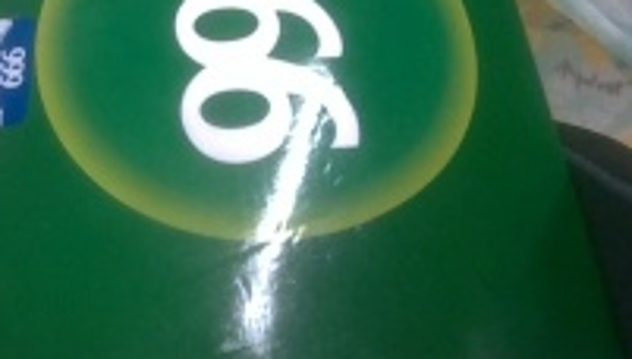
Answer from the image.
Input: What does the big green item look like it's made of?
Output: It looks like glossy printed cardboard or a similar shiny packaging material.
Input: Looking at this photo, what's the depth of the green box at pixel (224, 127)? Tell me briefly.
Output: Roughly 72 mm.
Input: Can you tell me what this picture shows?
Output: It shows a close-up of a shiny green package with large white rounded characters inside a yellow-green ring, a small blue label at the left edge, and a dark object and a patterned surface at the right.
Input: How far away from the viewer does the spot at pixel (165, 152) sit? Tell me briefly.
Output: That's 70 mm.
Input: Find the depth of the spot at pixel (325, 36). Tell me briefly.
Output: Somewhere near 77 mm.
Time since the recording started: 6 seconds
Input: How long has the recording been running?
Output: 6 seconds
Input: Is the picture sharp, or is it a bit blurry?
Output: It is somewhat blurry, with a bright streak of glare across the surface.
